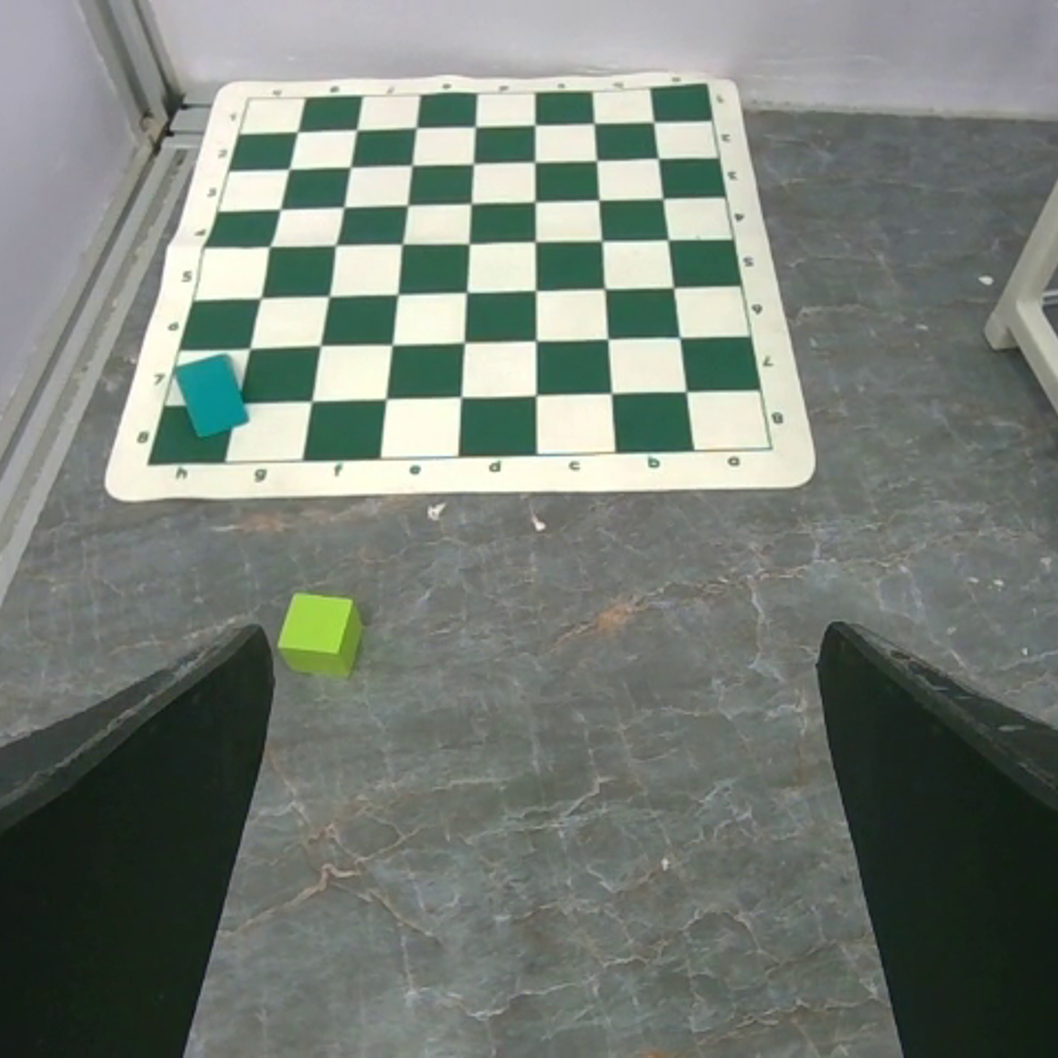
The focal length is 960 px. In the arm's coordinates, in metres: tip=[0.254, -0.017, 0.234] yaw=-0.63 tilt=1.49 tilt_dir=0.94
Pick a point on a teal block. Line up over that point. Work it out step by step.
Teal block: at (208, 380)
Where the gripper would land: (565, 950)
Gap right in the image ≈ -0.167 m
Gap up in the image ≈ 0.249 m
Image right, in the arm's axes = (cos(yaw), sin(yaw)) = (cos(-0.63), sin(-0.63)) = (0.808, -0.589)
Image up, in the arm's axes = (-sin(yaw), cos(yaw)) = (0.589, 0.808)
Move = gap right × image right + gap up × image up = -0.167 × (0.808, -0.589) + 0.249 × (0.589, 0.808) = (0.012, 0.300) m
Goal = tip + move = (0.254, -0.017) + (0.012, 0.300) = (0.266, 0.283) m
Distance to move = √(0.012² + 0.300²) = 0.300 m
Lined up before the move (within 0.02 m)? 0.300 ≥ 0.02, so no
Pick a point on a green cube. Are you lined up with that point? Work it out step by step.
Green cube: at (318, 644)
Where the gripper would land: (565, 950)
Gap right in the image ≈ -0.096 m
Gap up in the image ≈ 0.108 m
Image right, in the arm's axes = (cos(yaw), sin(yaw)) = (cos(-0.63), sin(-0.63)) = (0.808, -0.589)
Image up, in the arm's axes = (-sin(yaw), cos(yaw)) = (0.589, 0.808)
Move = gap right × image right + gap up × image up = -0.096 × (0.808, -0.589) + 0.108 × (0.589, 0.808) = (-0.014, 0.144) m
Goal = tip + move = (0.254, -0.017) + (-0.014, 0.144) = (0.240, 0.127) m
Distance to move = √((-0.014)² + 0.144²) = 0.145 m
Lined up (within 0.02 m)? 0.145 ≥ 0.02, so no
